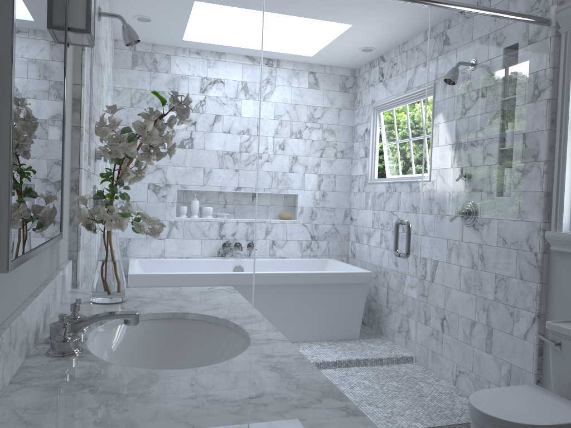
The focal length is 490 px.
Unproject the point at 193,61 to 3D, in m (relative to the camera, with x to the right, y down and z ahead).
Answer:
(-1.29, -2.15, 6.94)

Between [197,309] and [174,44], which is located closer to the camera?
[197,309]

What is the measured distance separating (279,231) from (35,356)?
5108 mm

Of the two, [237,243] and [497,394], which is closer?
[497,394]

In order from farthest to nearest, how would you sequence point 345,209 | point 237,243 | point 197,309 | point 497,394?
point 345,209 > point 237,243 > point 497,394 > point 197,309

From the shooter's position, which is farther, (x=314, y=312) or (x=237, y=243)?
(x=237, y=243)

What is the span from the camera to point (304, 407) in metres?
0.89

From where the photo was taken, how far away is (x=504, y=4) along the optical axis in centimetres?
291

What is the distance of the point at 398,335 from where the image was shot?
5375 mm

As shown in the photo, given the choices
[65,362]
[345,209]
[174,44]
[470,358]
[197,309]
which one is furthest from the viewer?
[174,44]

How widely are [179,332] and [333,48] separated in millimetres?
6063

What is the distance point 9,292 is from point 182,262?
4970 millimetres

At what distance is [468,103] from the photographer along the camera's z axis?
5.98 meters

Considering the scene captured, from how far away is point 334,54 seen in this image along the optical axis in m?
7.00

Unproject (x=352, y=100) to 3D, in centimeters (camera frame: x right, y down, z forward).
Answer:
(97, -164, 714)

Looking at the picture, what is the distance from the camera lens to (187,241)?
6.04 meters

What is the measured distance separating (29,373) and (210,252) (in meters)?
5.02

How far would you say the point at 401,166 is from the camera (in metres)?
6.35

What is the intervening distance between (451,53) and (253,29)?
272cm

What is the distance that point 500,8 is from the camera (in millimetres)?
2949

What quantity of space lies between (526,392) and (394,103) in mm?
5062

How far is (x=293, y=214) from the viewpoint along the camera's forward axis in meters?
6.41

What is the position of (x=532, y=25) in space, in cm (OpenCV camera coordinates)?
(307, -235, 616)
